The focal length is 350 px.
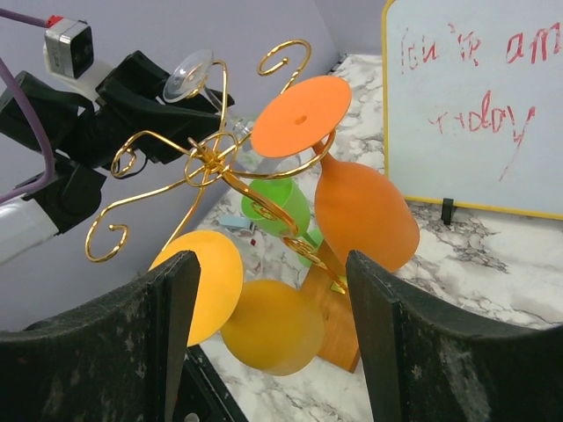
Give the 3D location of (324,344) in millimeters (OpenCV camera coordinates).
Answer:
(55, 181, 475)

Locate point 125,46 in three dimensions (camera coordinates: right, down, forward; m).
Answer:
(-0.280, -0.295, 0.601)

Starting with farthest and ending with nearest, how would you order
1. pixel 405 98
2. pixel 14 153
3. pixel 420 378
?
pixel 14 153, pixel 405 98, pixel 420 378

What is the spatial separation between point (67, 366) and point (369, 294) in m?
0.08

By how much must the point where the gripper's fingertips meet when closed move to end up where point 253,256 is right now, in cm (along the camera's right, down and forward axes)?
(-5.1, 6.1, 50.2)

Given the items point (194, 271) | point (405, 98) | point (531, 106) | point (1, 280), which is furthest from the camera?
point (1, 280)

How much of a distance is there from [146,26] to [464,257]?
0.65 metres

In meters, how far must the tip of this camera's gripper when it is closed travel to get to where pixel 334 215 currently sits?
0.14

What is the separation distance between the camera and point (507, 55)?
386mm

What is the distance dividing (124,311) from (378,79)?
0.77m

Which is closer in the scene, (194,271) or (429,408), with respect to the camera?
(429,408)

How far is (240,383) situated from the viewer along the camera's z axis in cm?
52.7

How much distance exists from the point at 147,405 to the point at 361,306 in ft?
0.24

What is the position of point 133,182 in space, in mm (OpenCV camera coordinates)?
(-310, -64, 705)

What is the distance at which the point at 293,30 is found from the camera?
0.79 m

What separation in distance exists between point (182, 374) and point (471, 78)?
2.030 feet

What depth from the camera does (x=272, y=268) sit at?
0.61m

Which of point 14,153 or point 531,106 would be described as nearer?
point 531,106

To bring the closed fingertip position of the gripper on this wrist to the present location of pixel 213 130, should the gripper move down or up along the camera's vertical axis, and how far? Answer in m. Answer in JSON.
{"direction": "up", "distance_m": 0.106}

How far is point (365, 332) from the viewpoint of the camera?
112 mm

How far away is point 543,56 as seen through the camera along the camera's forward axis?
366 millimetres

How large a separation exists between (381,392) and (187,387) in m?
0.56

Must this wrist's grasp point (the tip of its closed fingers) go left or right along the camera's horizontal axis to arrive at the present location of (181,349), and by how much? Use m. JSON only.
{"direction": "left", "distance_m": 0.031}

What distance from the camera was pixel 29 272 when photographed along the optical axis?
0.65 meters

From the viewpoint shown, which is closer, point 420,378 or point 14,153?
point 420,378

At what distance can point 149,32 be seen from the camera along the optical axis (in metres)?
0.62

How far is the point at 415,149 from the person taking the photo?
49.2 centimetres
